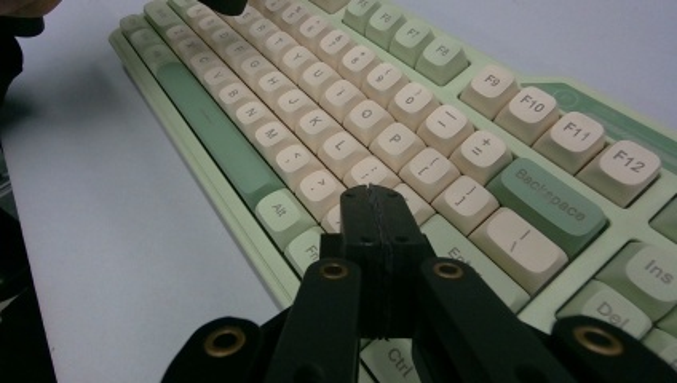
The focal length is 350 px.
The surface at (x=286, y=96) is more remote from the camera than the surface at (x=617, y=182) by 5.3 centimeters.
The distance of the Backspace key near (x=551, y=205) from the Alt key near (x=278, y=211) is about 9.9 centimeters.
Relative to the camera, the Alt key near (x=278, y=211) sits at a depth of 14.0 centimeters.
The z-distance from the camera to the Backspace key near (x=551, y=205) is 11.8 centimeters.
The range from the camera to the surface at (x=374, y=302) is 7.5 centimeters.
